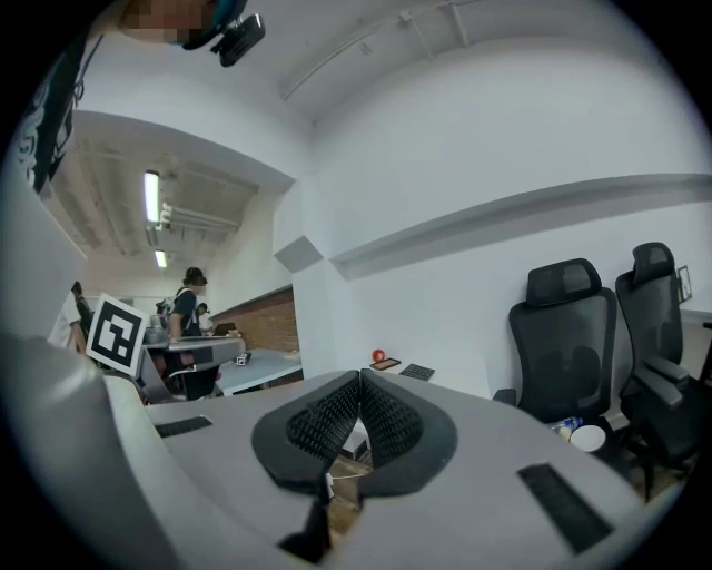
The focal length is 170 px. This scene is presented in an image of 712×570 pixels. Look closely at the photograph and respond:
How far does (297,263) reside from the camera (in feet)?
4.345

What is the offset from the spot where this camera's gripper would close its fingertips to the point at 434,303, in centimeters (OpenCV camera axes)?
(44.6, 5.7, 80.6)

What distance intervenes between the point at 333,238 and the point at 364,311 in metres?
0.566

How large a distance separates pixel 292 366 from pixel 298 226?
4.126ft

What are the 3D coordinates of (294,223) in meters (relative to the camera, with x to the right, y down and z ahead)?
(-0.477, -0.458, 1.179)

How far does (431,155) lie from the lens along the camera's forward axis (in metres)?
0.790

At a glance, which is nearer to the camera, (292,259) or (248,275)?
(292,259)

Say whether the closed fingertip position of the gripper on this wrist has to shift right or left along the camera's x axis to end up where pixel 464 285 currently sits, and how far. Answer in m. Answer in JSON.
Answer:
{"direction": "right", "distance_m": 0.582}

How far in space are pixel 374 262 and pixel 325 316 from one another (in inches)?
20.27

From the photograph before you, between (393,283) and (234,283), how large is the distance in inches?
118.33

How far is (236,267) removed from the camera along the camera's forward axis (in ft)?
8.834

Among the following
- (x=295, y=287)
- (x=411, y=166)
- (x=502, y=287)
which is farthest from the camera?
(x=295, y=287)

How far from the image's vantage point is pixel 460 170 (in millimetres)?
701

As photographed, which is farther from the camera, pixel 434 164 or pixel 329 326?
pixel 329 326

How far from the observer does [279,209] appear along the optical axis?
1.339 m

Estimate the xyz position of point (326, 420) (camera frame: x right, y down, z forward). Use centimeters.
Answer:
(-1.7, 7.2, 7.4)

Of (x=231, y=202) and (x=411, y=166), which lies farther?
(x=231, y=202)

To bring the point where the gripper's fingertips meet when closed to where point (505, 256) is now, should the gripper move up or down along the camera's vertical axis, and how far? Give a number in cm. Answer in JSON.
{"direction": "up", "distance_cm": 19.6}

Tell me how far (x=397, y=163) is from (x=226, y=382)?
2.036 meters

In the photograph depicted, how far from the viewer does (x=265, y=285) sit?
76.51 inches

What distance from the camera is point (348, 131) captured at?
1194 mm

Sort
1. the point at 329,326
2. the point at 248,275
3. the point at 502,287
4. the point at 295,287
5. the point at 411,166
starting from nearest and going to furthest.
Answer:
the point at 502,287, the point at 411,166, the point at 329,326, the point at 295,287, the point at 248,275

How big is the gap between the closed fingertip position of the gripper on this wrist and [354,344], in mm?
1162

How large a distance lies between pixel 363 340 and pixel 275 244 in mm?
1056

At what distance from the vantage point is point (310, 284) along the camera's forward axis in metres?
1.274

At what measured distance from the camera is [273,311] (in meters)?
2.151

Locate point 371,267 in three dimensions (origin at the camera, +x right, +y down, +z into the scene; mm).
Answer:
(92, -116, 1172)
